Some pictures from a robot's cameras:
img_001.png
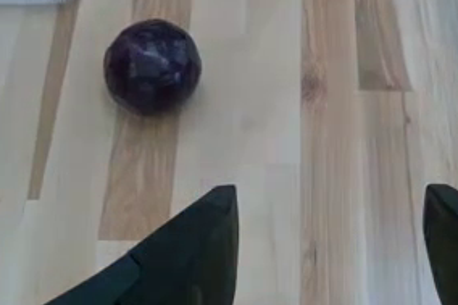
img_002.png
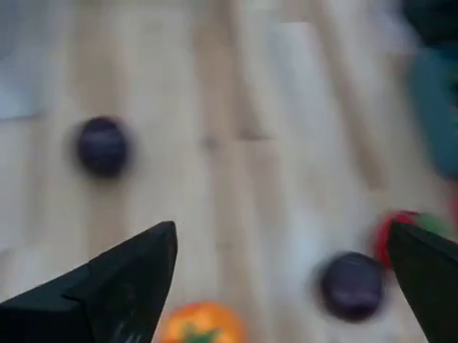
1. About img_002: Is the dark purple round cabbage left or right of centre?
Right.
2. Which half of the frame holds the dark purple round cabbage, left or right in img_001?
Left.
